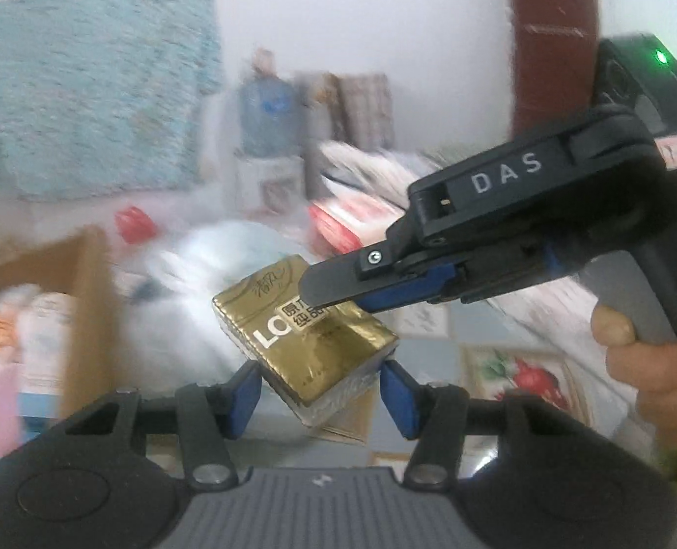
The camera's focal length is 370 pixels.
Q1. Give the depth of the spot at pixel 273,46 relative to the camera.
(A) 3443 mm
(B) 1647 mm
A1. (B)

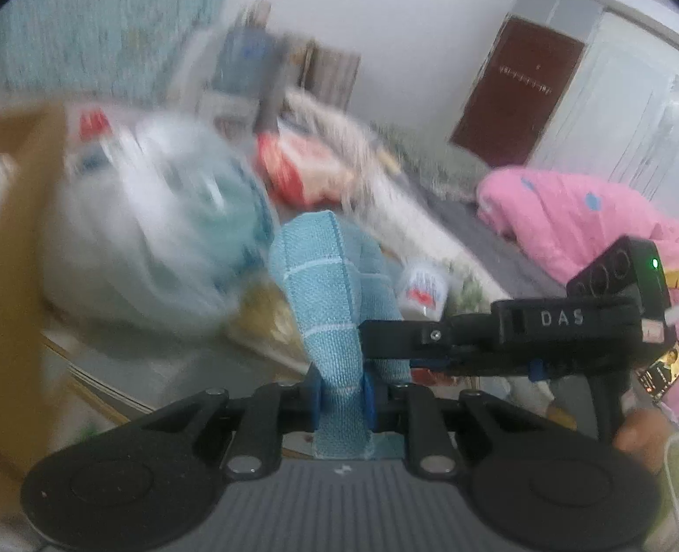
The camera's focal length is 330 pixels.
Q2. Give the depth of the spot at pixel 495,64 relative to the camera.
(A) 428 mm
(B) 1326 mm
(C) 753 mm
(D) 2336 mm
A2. (D)

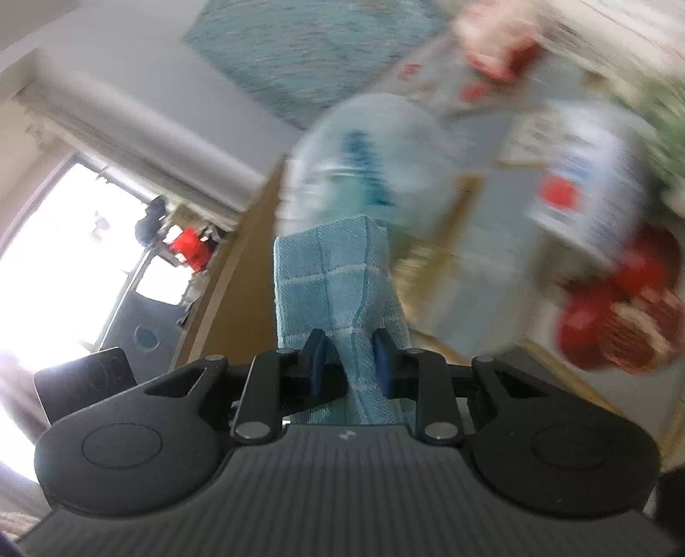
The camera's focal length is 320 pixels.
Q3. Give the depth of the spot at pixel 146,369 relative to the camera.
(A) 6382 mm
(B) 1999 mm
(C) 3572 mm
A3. (B)

